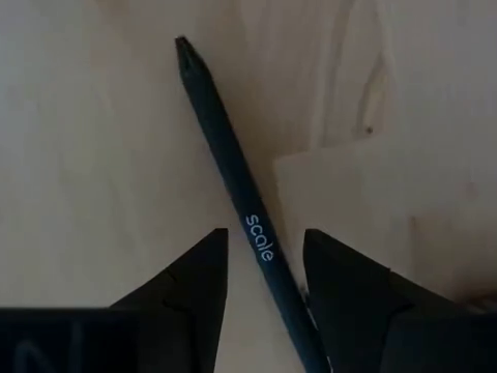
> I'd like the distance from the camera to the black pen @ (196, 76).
Seen from the camera, the black pen @ (196, 76) lies at a depth of 4.4 inches.
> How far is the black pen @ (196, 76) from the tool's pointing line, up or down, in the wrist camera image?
In the end effector frame, the vertical misalignment between the approach axis and the black pen @ (196, 76) is 2.1 inches up.
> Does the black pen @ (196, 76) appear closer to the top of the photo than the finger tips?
Yes.
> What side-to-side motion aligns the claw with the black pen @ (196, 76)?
The side offset from the fingertips to the black pen @ (196, 76) works out to 1.0 inches left.
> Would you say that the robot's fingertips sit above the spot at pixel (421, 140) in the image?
No.
